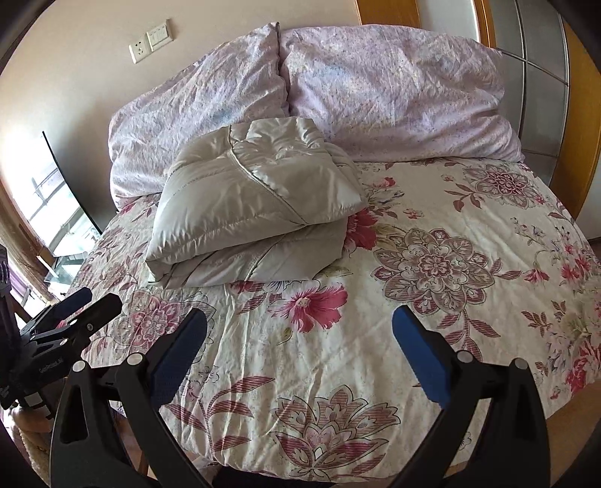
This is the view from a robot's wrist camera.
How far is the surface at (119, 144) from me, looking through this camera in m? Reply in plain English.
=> Roughly 0.527 m from the viewpoint.
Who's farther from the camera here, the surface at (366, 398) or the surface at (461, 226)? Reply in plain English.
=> The surface at (461, 226).
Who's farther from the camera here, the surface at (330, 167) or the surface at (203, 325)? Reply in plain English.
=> The more distant is the surface at (330, 167).
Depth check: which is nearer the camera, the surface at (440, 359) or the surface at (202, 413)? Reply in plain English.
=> The closer one is the surface at (440, 359).
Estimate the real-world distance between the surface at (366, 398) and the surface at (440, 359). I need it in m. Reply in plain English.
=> Roughly 0.138 m.
